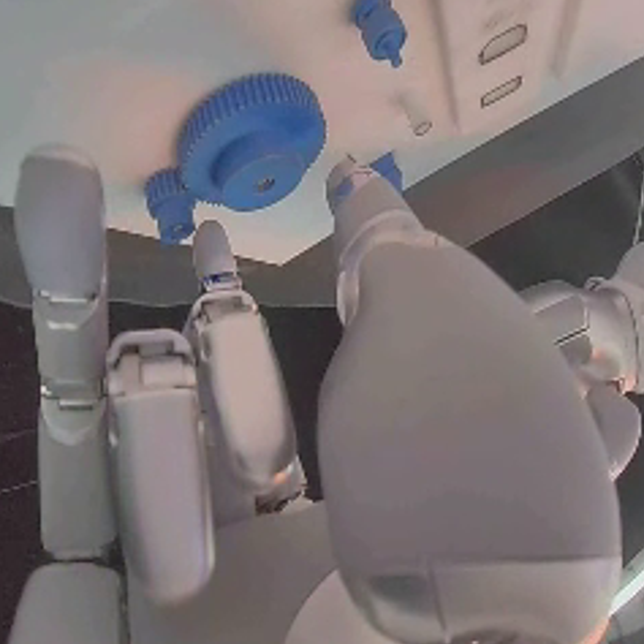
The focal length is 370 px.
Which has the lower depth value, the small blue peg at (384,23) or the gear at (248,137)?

the small blue peg

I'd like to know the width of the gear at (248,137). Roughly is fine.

approx. 6 cm

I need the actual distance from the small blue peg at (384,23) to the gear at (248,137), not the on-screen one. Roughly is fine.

approx. 6 cm

